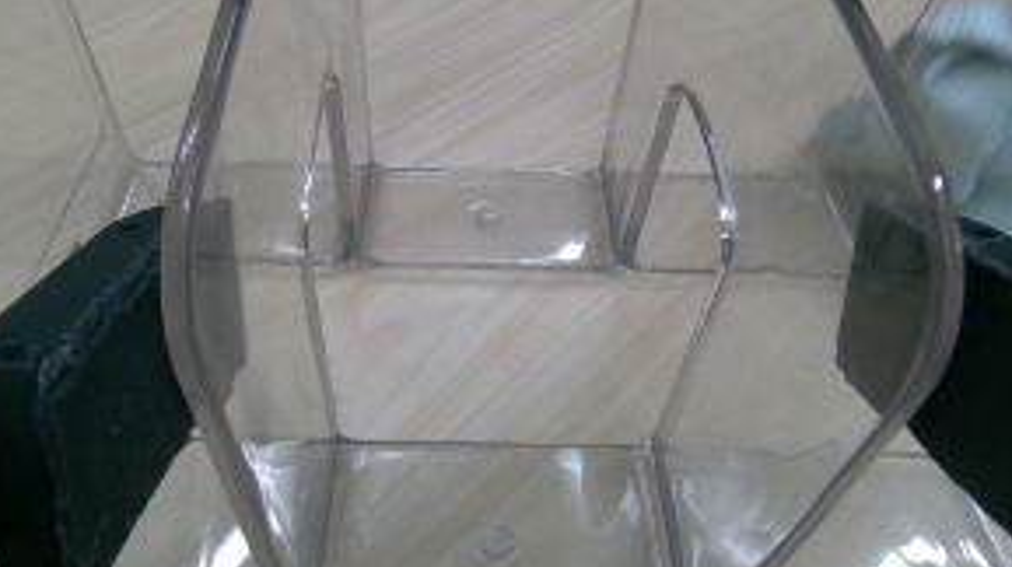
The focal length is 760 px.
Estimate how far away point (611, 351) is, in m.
0.208
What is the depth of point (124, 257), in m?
0.077
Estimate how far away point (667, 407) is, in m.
0.189
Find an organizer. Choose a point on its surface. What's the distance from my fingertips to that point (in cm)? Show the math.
Where the fingertips would meet: at (541, 229), depth ≈ 11.2 cm
Organizer: at (513, 243), depth ≈ 23.4 cm
Forward = object depth − fingertip depth = 23.4 − 11.2 = 12.2 cm
Right of the fingertips ≈ 0.3 cm
Down from the fingertips ≈ 1.2 cm
Total distance = √(forward² + right² + down²) = √(12.2² + 0.3² + 1.2²) = 12.3 cm
